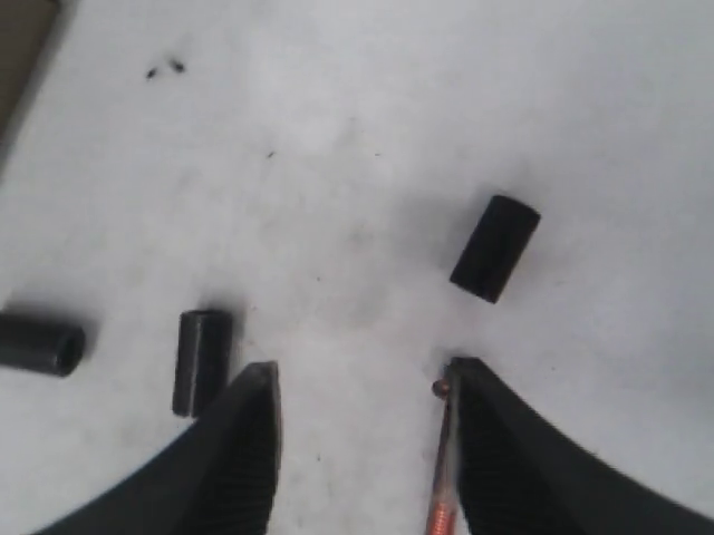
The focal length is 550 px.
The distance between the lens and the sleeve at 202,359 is 19.1 centimeters.
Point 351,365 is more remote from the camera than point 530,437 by 12.0 centimeters.
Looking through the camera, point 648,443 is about 19.9 centimeters away.
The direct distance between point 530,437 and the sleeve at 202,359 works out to 13.5 centimeters.
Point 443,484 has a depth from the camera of 20.0 centimeters.
